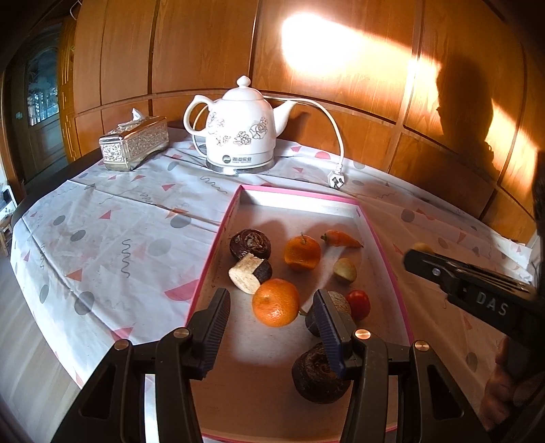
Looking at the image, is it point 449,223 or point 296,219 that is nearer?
point 296,219

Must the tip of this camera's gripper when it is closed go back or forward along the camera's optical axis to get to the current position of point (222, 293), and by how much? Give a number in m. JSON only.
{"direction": "back", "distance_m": 0.023}

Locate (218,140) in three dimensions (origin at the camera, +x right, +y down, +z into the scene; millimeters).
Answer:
(-100, -187, 365)

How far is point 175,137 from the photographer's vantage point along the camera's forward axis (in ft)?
1.789

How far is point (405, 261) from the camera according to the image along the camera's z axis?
14.5 cm

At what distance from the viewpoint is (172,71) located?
445 millimetres

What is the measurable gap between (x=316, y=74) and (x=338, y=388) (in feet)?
1.834

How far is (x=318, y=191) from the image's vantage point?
0.347 metres

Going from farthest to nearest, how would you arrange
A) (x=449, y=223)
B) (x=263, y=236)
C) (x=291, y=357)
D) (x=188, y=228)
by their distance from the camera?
(x=449, y=223)
(x=188, y=228)
(x=263, y=236)
(x=291, y=357)

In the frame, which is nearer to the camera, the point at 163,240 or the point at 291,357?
the point at 291,357

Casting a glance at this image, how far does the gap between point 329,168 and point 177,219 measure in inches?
14.23

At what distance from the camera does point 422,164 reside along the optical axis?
1.363ft

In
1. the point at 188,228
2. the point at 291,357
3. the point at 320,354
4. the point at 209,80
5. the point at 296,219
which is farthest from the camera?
the point at 209,80

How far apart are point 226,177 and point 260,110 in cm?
14.7

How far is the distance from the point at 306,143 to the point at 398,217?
0.976ft

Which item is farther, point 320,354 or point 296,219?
point 296,219

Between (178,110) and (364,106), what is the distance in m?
0.547

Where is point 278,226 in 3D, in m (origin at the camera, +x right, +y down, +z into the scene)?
(0.011, -0.015, 0.282)

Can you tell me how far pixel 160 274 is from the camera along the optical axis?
8.08 inches

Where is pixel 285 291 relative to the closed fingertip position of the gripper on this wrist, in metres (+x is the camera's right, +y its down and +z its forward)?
(0.012, 0.008, 0.031)

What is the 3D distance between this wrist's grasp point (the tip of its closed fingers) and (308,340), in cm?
7.4

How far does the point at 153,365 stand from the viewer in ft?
0.200

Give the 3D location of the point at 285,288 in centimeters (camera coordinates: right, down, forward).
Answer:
(1.2, 4.1, 16.4)

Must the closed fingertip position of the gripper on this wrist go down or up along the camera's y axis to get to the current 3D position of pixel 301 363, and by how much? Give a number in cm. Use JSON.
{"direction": "down", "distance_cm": 5.5}

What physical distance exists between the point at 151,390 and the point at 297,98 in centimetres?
56.4

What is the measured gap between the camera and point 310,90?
0.407 metres

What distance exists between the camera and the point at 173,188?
1.123ft
